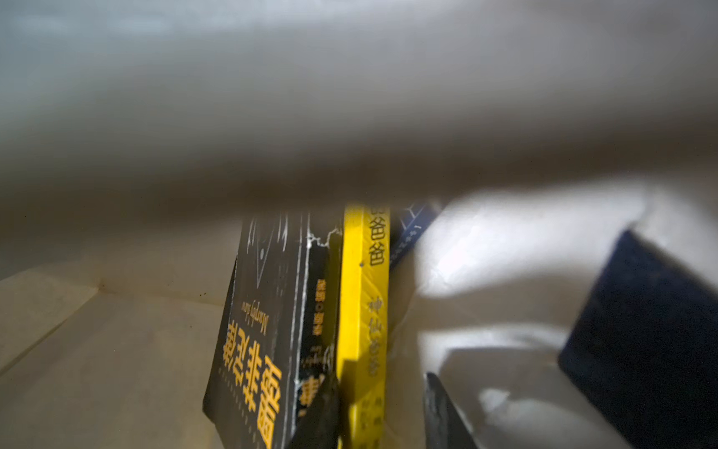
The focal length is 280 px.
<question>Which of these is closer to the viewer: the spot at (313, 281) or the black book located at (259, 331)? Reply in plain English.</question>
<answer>Comparing the spot at (313, 281) with the black book located at (259, 331), the nearer to the camera is the spot at (313, 281).</answer>
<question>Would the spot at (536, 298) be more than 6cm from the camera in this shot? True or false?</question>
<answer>true</answer>
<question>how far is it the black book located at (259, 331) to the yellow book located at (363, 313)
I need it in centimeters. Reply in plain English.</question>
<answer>As the crow flies, the black book located at (259, 331) to the yellow book located at (363, 313) is 6.8cm.</answer>
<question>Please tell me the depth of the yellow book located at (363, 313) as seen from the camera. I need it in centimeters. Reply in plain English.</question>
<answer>The yellow book located at (363, 313) appears at a camera distance of 9.7cm.</answer>
